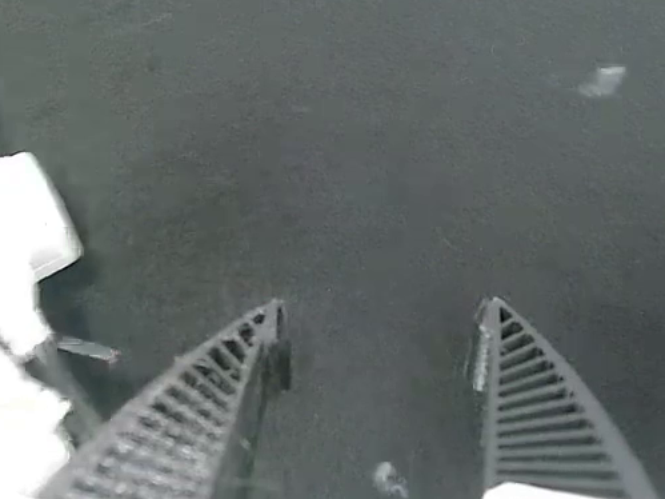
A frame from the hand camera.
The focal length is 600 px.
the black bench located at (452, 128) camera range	26 centimeters
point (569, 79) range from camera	27 centimeters
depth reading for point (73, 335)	22 centimeters
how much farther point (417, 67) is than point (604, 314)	6 centimeters
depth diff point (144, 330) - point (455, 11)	-7 centimeters
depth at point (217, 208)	25 centimeters
